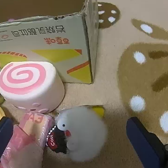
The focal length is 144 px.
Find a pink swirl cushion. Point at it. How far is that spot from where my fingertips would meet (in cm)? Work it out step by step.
Where the fingertips would meet: at (71, 117), depth ≈ 12.9 cm
Pink swirl cushion: at (31, 84), depth ≈ 15.3 cm
Forward = object depth − fingertip depth = 15.3 − 12.9 = 2.4 cm
Right of the fingertips ≈ -4.3 cm
Down from the fingertips ≈ -2.9 cm
Total distance = √(forward² + right² + down²) = √(2.4² + (-4.3)² + (-2.9)²) = 5.7 cm
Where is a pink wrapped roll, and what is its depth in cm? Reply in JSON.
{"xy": [21, 156], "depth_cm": 13.5}
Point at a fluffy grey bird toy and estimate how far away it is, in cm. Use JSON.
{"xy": [82, 133], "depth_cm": 12.9}
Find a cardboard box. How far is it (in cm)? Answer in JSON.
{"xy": [47, 44], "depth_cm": 14.4}
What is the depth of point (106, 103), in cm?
17.7
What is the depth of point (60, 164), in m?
0.14
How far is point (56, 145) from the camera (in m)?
0.14
